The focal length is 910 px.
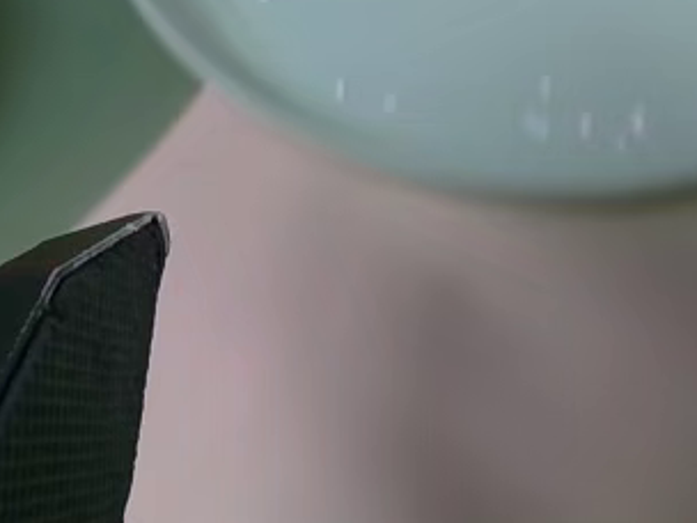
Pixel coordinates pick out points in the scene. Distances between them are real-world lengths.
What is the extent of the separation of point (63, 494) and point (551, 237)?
0.124 meters

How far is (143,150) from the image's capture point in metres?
0.195

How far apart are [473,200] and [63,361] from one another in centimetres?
12.2

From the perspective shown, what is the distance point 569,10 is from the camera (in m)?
0.205

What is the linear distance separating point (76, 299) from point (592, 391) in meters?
0.108

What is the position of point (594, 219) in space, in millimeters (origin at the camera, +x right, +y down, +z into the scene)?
(50, -9, 180)

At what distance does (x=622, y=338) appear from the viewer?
0.165 m

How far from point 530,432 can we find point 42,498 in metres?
0.104

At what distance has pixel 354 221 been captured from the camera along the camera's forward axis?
7.21 inches

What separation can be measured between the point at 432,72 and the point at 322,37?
27 mm

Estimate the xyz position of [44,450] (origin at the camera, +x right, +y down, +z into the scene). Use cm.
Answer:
(-2.3, 1.4, 7.0)

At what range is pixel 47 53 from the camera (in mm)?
210

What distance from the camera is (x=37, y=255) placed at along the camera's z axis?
8.2cm

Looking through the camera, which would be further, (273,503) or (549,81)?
(549,81)

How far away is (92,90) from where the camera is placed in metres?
0.204

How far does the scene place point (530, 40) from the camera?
201 millimetres

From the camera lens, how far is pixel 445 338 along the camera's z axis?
16.9 centimetres

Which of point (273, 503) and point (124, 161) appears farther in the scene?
point (124, 161)

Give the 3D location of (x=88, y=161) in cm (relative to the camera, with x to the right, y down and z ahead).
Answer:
(-5.6, -2.2, 19.5)

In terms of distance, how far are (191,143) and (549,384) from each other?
9.0cm
